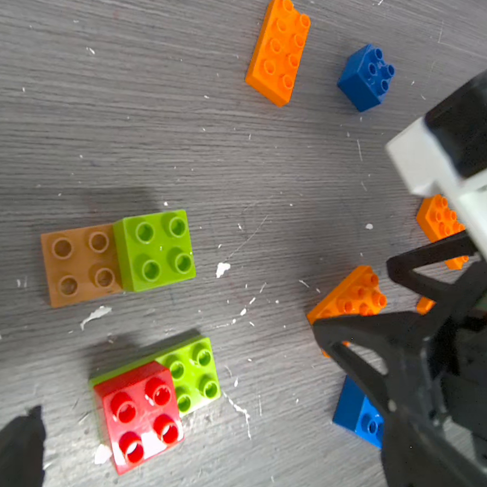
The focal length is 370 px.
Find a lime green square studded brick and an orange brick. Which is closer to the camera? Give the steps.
Lime green square studded brick: at (152, 238), depth ~ 16.5 cm
Orange brick: at (283, 31), depth ~ 24.3 cm
Depths: 16.5 < 24.3
Closer: lime green square studded brick
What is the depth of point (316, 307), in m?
0.252
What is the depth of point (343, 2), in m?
0.300
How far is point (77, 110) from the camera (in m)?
0.186
